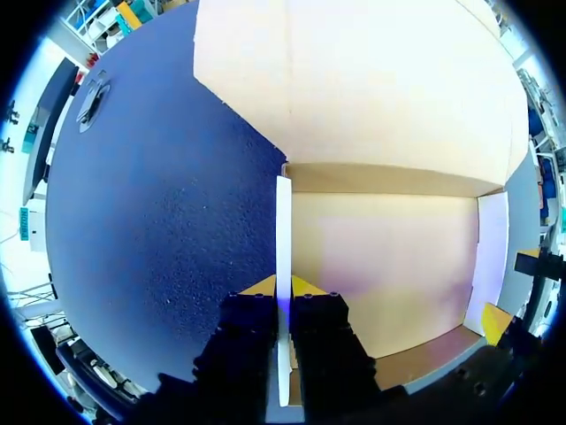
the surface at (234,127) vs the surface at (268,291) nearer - The surface at (268,291).
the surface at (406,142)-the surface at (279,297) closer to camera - The surface at (279,297).
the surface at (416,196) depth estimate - 11.1 cm.
